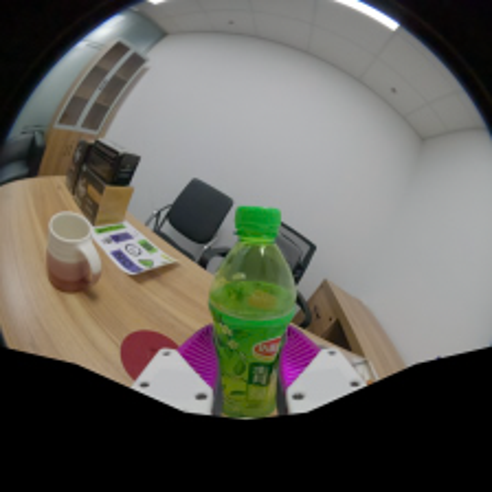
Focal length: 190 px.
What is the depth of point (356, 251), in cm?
145.0
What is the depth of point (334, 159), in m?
1.343
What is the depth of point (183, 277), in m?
0.374
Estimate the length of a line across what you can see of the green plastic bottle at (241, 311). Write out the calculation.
Real size ≈ 4.3 cm
Opposite edges: (211, 311), (293, 311)
Apparent size = 293 - 211 = 82 px
